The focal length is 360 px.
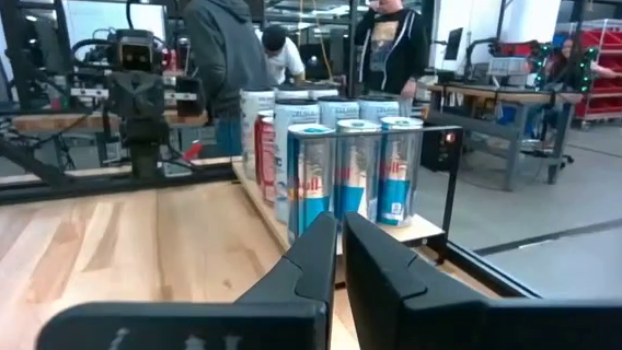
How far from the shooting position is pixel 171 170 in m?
0.737

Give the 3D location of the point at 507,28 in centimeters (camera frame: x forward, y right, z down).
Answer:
(353.7, 198.3, -147.5)

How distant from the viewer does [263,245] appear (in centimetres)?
48.7

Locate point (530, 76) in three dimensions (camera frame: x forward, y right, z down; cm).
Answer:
(323.4, 202.1, -91.2)

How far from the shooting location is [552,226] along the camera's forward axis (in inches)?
93.62

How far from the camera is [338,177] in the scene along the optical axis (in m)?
0.419

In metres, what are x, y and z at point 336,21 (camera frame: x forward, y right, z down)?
(3.196, 0.233, -1.395)

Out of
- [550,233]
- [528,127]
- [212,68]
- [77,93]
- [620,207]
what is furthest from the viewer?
[528,127]

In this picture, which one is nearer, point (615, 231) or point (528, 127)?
point (615, 231)

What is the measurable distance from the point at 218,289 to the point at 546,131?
400.4 centimetres

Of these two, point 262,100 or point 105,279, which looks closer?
point 105,279

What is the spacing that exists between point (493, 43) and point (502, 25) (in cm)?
23.0

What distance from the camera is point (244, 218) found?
0.569 metres

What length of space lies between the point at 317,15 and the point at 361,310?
341.8cm

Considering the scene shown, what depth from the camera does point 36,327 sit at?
1.099ft

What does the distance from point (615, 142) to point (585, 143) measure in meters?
0.434

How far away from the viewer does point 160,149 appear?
72.6 cm

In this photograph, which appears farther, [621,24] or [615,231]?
[621,24]

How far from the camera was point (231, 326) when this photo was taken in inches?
1.36

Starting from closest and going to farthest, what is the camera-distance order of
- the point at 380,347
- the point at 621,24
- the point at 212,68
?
1. the point at 380,347
2. the point at 212,68
3. the point at 621,24

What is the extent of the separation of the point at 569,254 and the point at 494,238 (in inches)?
15.59

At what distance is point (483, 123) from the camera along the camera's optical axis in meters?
3.343

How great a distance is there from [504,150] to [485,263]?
11.617 feet
